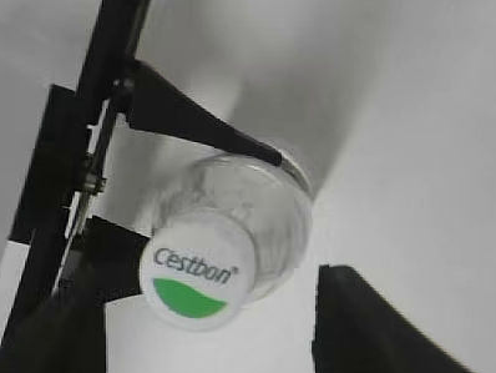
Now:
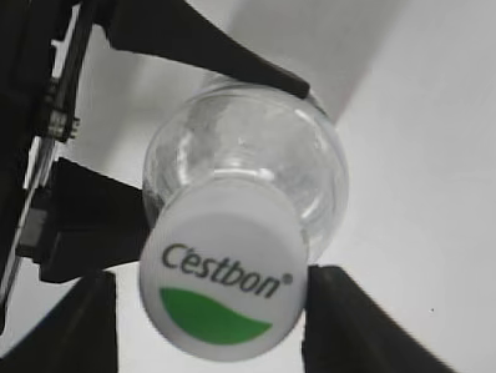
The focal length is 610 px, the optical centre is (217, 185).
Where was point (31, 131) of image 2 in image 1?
[72, 186]
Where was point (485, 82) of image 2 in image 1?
[437, 156]
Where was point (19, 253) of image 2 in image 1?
[60, 285]
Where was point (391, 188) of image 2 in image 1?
[367, 244]
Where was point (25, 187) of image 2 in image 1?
[66, 236]
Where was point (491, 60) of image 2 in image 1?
[440, 138]
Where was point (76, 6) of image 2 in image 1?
[106, 101]
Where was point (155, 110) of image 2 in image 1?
[172, 182]
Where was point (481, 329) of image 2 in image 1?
hidden
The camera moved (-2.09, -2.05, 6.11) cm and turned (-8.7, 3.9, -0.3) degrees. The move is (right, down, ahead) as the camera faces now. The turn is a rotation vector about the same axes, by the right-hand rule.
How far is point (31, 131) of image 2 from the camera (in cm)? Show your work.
Same point in image 1: (72, 186)
Lens distortion: small
Without the rotation = (72, 186) rotated by (8.7, -3.9, 0.3) degrees = (26, 91)
Shift in y = 91 - 131 = -40 px
Pixels from centre = 91 - 185 = -94 px
Depth = (focal length · move down - pixels from centre · move ahead) / shift = (610 · (-2.05) - (-94) · 6.11) / (-40) = (-1250.5 - (-574.34)) / (-40) = -676.16 / (-40) = 16.9 cm
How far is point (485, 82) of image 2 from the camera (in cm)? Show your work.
Same point in image 1: (437, 156)
Lens distortion: small
Without the rotation = (437, 156) rotated by (8.7, -3.9, 0.3) degrees = (395, 64)
Shift in x = 395 - 485 = -90 px
Pixels from centre = 395 - 217 = 178 px
Depth = (focal length · move right - pixels from centre · move ahead) / shift = (610 · (-2.09) - 178 · 6.11) / (-90) = (-1274.9 - 1087.58) / (-90) = -2362.48 / (-90) = 26.2 cm
